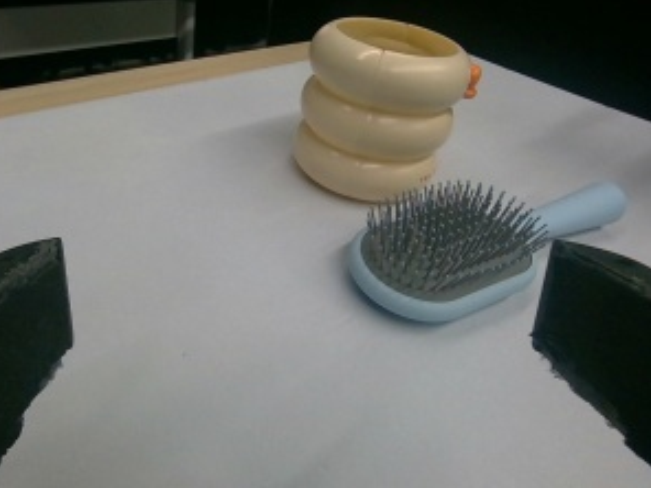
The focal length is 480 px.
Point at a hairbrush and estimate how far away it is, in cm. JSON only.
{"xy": [449, 240], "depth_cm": 24.7}
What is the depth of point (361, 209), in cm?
31.9
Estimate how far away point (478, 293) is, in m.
0.247
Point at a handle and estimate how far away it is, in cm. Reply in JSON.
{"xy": [588, 207], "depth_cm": 31.9}
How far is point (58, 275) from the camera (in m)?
0.081
